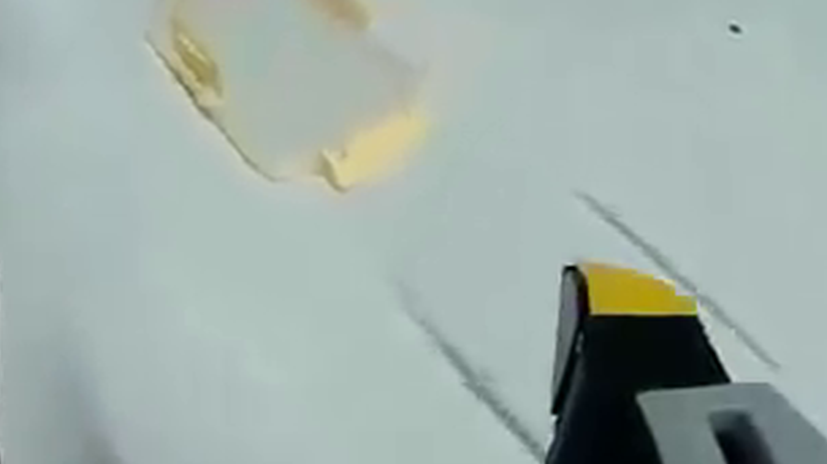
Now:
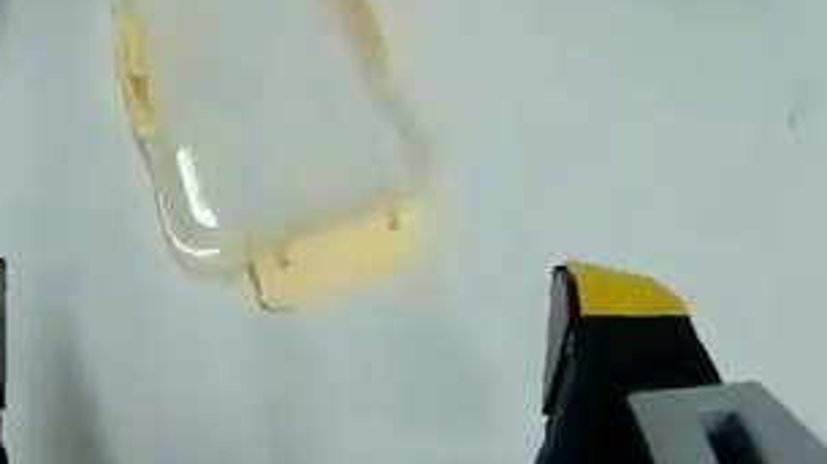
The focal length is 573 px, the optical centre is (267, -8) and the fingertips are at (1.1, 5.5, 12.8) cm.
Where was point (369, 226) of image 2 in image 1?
[393, 121]
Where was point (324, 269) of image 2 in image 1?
[371, 154]
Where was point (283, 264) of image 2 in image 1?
[344, 157]
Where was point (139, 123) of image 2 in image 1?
[208, 100]
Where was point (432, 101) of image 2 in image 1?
[409, 45]
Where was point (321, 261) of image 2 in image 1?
[368, 150]
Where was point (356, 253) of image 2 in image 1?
[390, 139]
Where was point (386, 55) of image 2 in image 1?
[368, 21]
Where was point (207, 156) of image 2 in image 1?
[260, 109]
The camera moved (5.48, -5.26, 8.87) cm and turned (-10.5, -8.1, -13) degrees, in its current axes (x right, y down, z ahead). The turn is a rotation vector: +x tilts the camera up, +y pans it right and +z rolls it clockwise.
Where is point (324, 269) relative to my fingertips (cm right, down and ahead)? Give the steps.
Same point in image 1: (371, 154)
Lens distortion: too large to triangulate
Depth by eye ~ 17.7 cm
Right of the camera ~ 1.9 cm
Down from the camera ~ 9.4 cm
Offset = (right, down, depth) - fingertips = (1.9, 9.4, 17.7) - (1.1, 5.5, 12.8) = (0.8, 3.9, 4.9) cm
Would closing now pinch that exact spot? no
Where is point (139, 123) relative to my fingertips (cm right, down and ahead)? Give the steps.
Same point in image 1: (208, 100)
Lens distortion: small
Corrected for the turn = (208, 100) rotated by (10.5, 8.1, 13) degrees = (279, -12)
Shift in x = 279 - 139 = 140 px
Pixels from centre = 279 - 267 = 12 px
Depth = (focal length * move right - pixels from centre * move ahead) / shift = (573 * 5.48 - 12 * 8.87) / 140 = (3140.04 - 106.44) / 140 = 3033.6 / 140 = 21.7 cm
Right of the camera ~ -5.0 cm
Down from the camera ~ 5.1 cm
Offset = (right, down, depth) - fingertips = (-5.0, 5.1, 21.7) - (1.1, 5.5, 12.8) = (-6.1, -0.4, 8.9) cm
Would closing now pinch that exact spot? no
